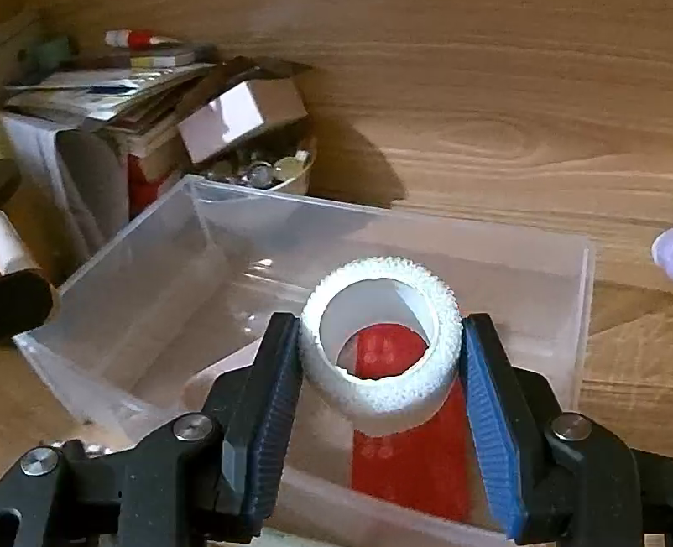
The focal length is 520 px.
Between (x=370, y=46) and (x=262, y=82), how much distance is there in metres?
0.08

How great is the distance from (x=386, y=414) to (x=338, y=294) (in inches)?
1.21

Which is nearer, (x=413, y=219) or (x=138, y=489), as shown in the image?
(x=138, y=489)

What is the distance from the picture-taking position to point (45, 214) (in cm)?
35.0

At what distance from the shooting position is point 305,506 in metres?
0.20

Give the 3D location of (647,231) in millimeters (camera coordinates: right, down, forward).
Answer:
(236, -26, 344)

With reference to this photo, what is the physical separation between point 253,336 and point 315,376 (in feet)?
0.71

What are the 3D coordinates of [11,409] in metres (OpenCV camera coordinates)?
(-0.220, 0.099, 0.294)

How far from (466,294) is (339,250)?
0.08 metres

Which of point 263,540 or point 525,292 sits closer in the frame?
point 263,540

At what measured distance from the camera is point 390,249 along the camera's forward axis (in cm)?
29.5

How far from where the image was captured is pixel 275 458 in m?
0.09

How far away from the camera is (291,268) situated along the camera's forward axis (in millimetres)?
344

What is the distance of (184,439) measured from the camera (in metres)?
0.08

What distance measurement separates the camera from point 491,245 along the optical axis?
0.870ft

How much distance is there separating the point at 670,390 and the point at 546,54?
22.9 centimetres

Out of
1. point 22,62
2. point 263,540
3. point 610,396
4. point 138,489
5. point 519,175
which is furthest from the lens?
point 22,62

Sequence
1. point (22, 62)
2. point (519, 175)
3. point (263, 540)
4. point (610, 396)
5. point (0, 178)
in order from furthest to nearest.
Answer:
point (22, 62) → point (519, 175) → point (0, 178) → point (610, 396) → point (263, 540)

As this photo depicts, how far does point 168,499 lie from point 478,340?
70 mm

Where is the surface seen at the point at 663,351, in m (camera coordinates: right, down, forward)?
(0.192, 0.053, 0.263)

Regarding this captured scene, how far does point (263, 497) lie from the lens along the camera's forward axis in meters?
0.08

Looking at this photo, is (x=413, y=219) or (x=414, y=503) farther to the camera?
(x=413, y=219)

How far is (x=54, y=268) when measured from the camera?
35.7 cm
